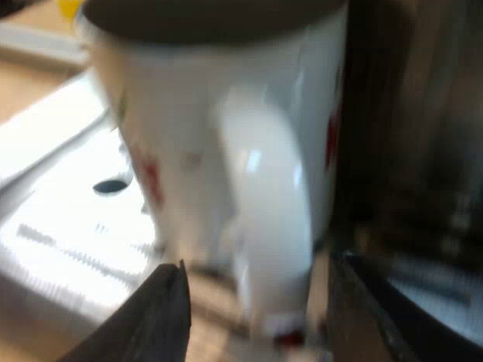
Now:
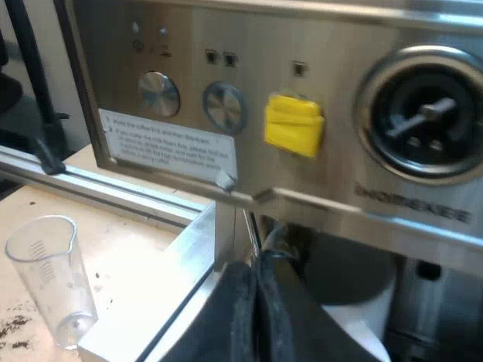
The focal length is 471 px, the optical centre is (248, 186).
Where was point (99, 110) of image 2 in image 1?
out of view
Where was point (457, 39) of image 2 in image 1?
out of view
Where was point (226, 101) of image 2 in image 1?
out of view
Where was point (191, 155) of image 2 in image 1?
out of view
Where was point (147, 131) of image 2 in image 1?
out of view
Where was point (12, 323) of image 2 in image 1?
out of view
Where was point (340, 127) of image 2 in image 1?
out of view
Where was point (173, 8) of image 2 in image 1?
out of view
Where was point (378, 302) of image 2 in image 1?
[316, 49]
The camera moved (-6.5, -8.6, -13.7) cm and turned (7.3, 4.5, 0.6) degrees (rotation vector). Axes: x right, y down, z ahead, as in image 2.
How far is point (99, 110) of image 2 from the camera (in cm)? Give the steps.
Match in image 1: out of view, so can't triangulate
Depth: about 21.5 cm
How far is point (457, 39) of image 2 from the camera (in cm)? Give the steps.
Match in image 1: out of view, so can't triangulate
Depth: about 14.1 cm
